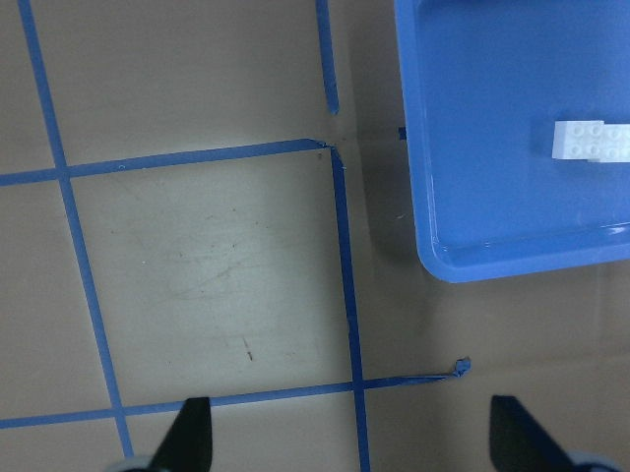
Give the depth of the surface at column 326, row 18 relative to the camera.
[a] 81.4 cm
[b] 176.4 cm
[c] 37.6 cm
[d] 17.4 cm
[c] 37.6 cm
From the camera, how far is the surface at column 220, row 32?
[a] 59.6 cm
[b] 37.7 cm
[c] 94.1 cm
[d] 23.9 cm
[b] 37.7 cm
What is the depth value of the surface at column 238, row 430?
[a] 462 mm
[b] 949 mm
[a] 462 mm
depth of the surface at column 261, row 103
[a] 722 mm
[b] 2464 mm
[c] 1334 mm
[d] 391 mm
[d] 391 mm
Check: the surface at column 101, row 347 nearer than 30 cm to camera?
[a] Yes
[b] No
[b] No
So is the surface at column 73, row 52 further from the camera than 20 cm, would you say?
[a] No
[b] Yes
[b] Yes
